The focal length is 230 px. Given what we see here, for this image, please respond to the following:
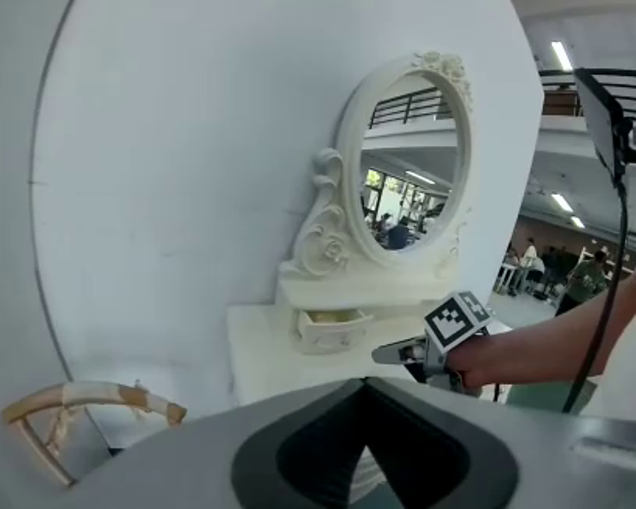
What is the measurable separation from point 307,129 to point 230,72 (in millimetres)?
225

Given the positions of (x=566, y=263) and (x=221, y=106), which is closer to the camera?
(x=221, y=106)

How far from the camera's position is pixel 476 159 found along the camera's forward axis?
0.734m

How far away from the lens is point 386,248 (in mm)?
763

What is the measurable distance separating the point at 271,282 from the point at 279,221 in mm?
167

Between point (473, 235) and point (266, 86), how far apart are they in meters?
0.951

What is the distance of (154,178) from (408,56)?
27.91 inches

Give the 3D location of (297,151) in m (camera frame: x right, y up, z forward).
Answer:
(-0.054, 0.257, 0.570)

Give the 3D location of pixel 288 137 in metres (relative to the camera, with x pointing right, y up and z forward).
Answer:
(-0.077, 0.286, 0.553)

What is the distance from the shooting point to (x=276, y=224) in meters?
0.606

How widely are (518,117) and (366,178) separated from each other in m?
0.944

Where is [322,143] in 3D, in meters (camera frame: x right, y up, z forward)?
(0.007, 0.286, 0.583)

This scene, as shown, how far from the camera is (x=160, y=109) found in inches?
17.20

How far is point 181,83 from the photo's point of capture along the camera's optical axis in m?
0.432

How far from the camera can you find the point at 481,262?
39.18 inches

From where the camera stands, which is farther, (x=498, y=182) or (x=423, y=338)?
(x=498, y=182)

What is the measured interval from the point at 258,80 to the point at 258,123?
0.105 metres

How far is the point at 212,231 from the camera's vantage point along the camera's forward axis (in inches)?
21.91

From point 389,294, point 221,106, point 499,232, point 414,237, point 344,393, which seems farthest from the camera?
point 499,232

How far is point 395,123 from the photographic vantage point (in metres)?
0.676

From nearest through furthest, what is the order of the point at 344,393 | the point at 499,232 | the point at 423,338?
the point at 344,393, the point at 423,338, the point at 499,232

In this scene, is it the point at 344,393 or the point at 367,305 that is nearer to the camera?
the point at 344,393

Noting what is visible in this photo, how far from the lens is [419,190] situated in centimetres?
79.0
